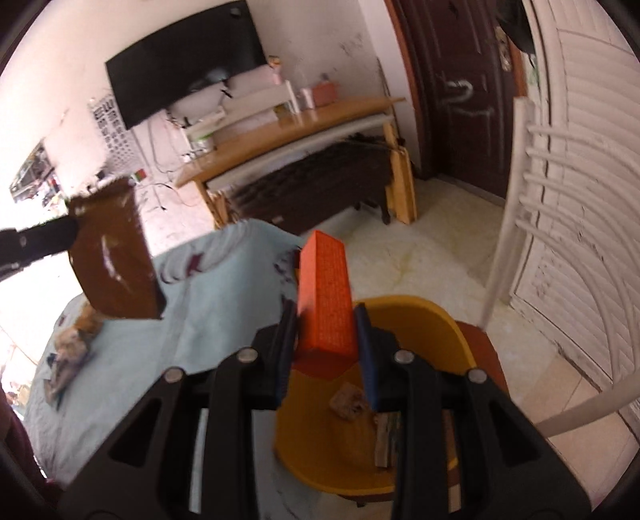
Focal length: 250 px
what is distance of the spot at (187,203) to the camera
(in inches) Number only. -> 56.1
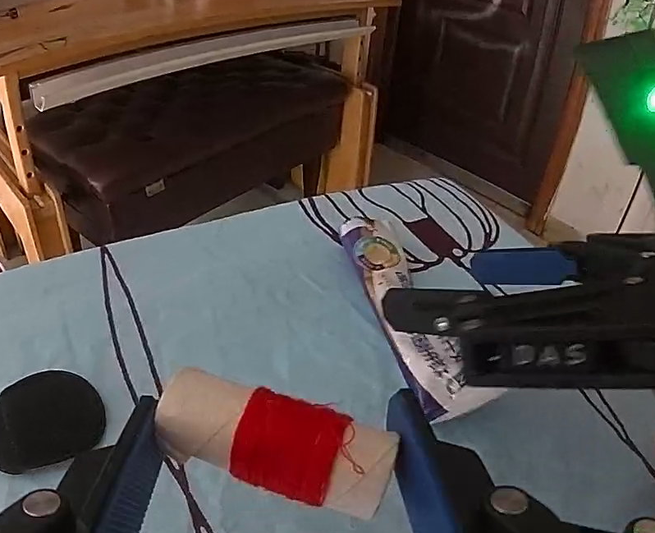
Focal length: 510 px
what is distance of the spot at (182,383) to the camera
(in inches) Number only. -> 4.2
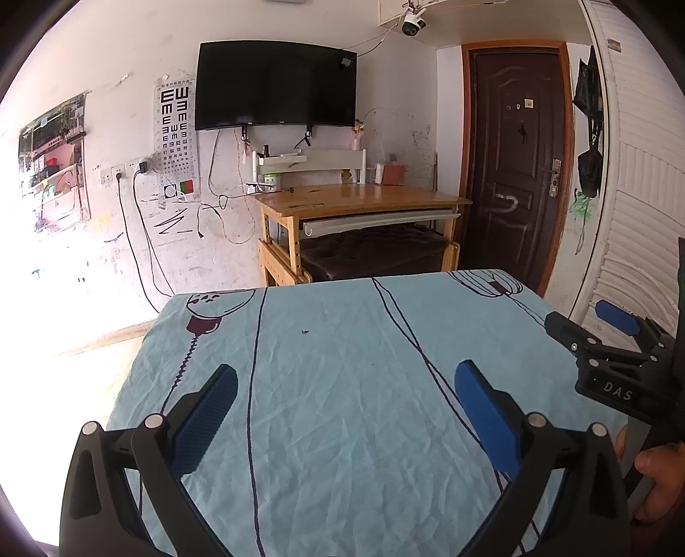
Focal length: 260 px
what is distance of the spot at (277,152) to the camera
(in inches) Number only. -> 53.1
